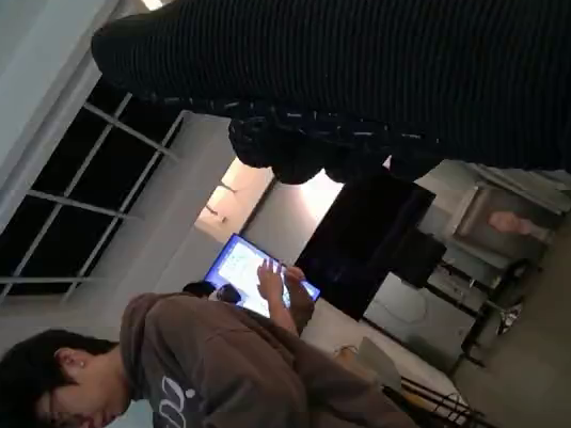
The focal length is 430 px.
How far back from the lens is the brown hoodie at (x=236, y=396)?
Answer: ~0.573 metres.
